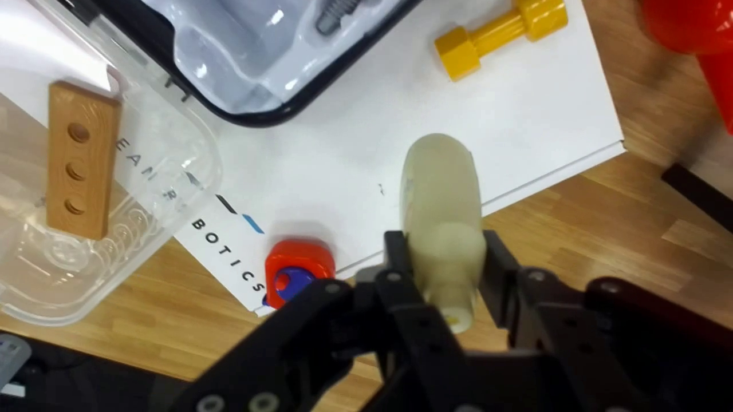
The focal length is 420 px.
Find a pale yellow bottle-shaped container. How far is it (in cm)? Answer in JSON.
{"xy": [441, 188], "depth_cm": 17.1}
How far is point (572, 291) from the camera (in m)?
0.121
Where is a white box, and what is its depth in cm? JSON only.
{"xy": [343, 177], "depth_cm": 30.6}
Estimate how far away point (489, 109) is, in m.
0.278
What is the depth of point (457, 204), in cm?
16.3
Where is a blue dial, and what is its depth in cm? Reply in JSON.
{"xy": [298, 271], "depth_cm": 31.5}
